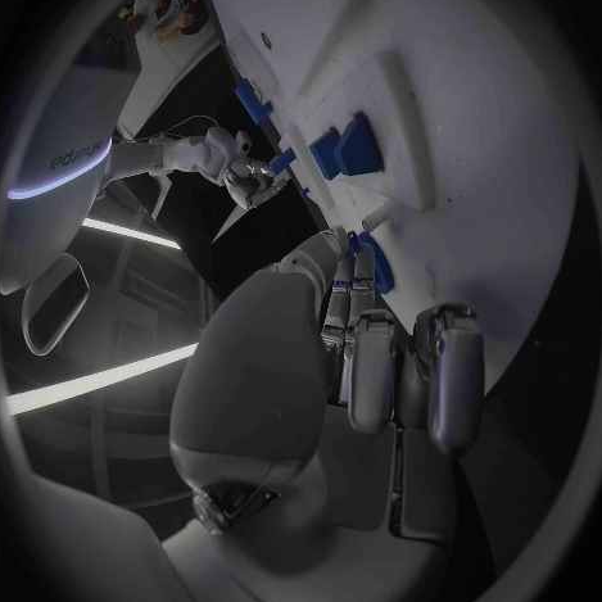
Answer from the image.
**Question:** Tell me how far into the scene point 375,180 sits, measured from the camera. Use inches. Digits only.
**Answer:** 3.2

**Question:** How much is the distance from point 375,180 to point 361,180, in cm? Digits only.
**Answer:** 1.8

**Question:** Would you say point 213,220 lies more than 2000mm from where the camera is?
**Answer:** no

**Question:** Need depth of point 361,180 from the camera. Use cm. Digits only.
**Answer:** 9.6

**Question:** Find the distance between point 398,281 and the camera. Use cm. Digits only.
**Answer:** 14.9

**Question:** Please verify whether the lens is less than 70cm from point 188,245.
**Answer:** no

